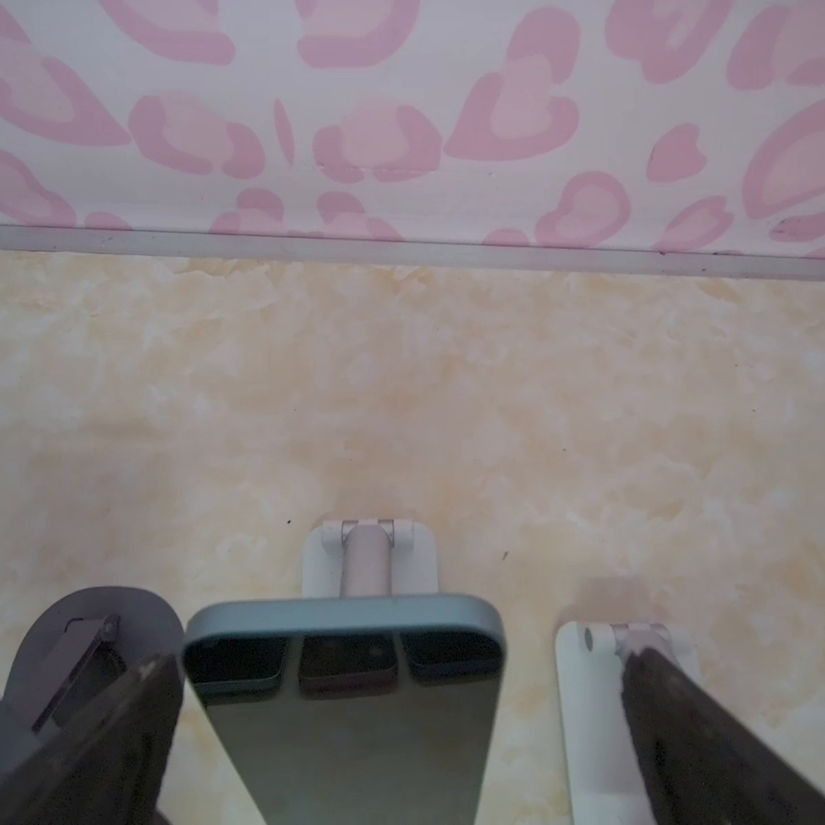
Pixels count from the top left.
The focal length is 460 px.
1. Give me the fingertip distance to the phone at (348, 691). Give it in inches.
0.6
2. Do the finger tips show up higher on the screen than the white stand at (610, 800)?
yes
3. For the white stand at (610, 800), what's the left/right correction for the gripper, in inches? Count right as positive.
3.5
